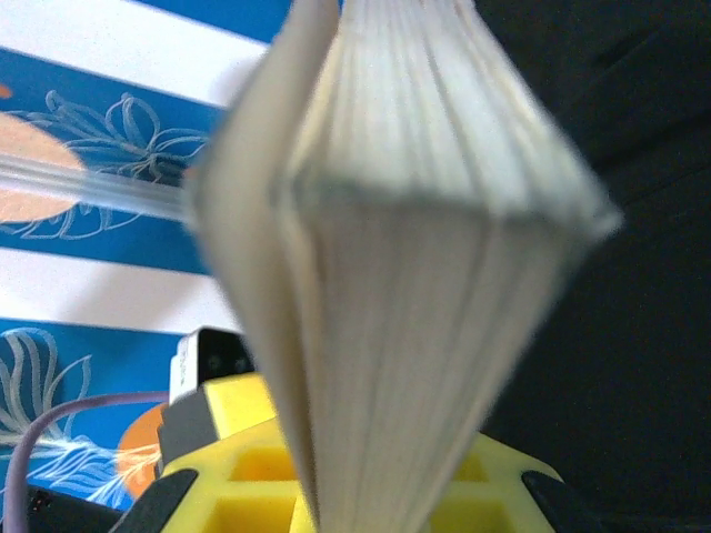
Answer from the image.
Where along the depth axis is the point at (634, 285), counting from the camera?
21 cm
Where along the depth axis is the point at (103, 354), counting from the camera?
68 cm
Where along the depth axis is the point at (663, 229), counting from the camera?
20 cm
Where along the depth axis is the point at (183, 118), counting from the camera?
60 cm
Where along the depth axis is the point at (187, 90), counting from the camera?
55 cm
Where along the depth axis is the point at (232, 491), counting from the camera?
6 cm
